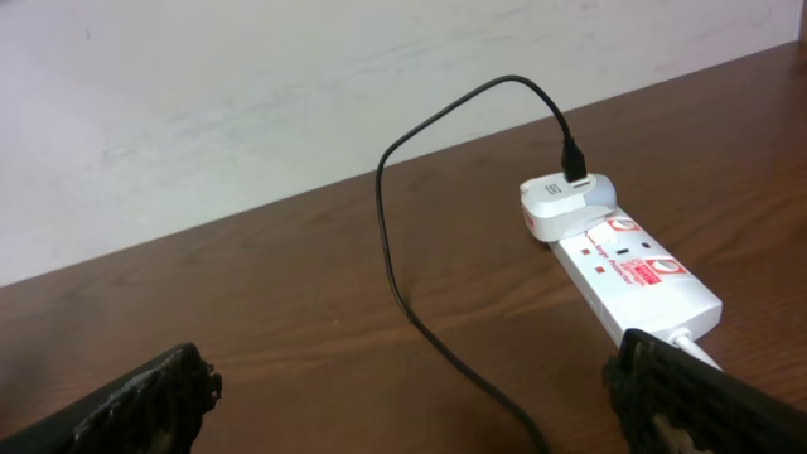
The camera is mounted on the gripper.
the white adapter at <564, 206> width (inches) ... 2.8
width across the narrow white power-strip socket (inches) ... 2.6
larger camera distance the narrow white power-strip socket or the white adapter at <564, 206> ... white adapter
